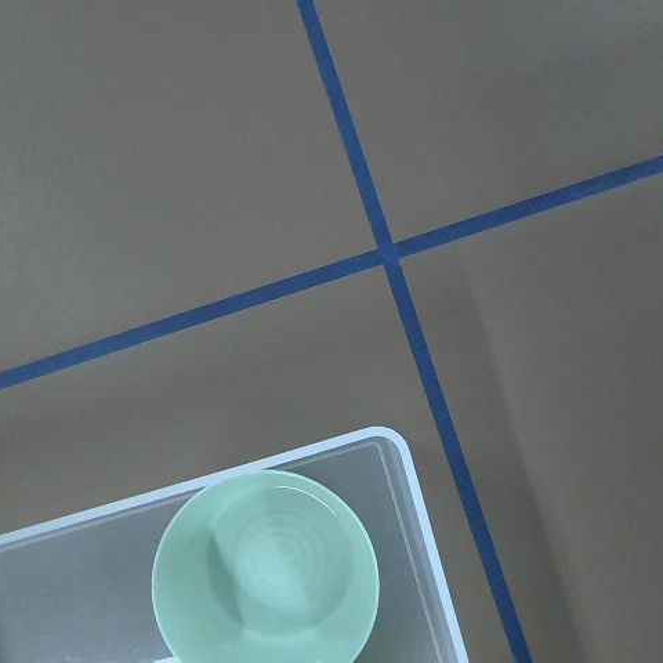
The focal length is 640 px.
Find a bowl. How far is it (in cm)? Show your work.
Location: (265, 565)
Edges: (154, 566), (377, 566)
Span in the image = 377 − 154 = 223 px
Physical span ≈ 12.6 cm
Distance = focal length × physical span / span in the image = 640 × 12.6 / 223 = 36.2 cm
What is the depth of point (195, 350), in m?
0.39
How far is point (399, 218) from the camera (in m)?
0.40
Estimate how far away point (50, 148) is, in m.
0.40
